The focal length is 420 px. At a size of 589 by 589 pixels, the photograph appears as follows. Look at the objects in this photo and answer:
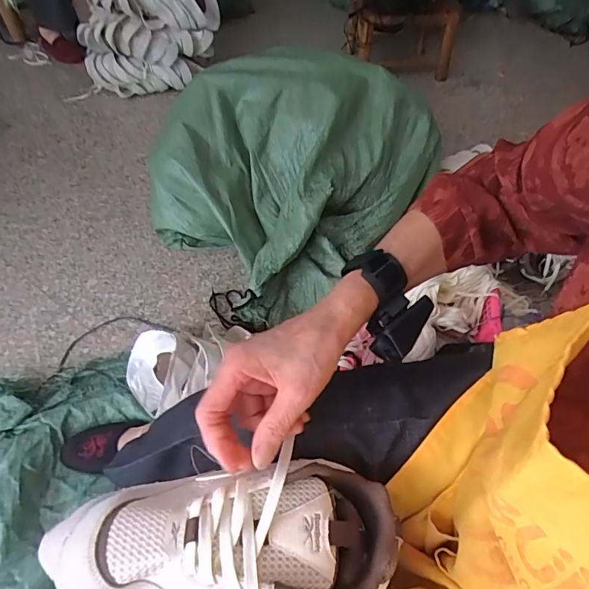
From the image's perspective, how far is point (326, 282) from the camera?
0.868 meters

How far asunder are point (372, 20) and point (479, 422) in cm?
105.8

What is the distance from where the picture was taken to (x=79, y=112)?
119.1cm

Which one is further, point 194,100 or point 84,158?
point 84,158

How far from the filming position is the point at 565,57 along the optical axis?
1302mm

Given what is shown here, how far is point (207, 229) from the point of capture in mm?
970

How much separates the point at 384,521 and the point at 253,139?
2.621 feet

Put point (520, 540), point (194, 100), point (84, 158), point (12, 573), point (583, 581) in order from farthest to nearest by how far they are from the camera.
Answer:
point (84, 158)
point (194, 100)
point (12, 573)
point (520, 540)
point (583, 581)

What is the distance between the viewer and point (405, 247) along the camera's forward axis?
35.1cm

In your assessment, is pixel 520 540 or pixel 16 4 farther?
pixel 16 4

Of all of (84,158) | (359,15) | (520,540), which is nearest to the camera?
(520,540)

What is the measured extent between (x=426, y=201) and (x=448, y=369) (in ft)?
1.771

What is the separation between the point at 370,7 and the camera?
3.322 ft

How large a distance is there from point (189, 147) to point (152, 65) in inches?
16.54

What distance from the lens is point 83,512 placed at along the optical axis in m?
0.313

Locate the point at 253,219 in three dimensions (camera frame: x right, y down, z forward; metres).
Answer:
(-0.091, -0.166, 0.930)

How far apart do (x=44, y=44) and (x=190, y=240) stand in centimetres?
78.8

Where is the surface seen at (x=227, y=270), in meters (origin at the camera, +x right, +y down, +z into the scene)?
(-0.163, -0.059, 1.021)

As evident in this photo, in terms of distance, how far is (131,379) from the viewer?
32.39 inches

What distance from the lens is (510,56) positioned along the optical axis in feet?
4.247

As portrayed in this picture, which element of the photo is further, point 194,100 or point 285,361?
point 194,100

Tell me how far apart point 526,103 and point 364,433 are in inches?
53.51

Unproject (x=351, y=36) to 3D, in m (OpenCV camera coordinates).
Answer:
(0.154, -0.697, 1.116)
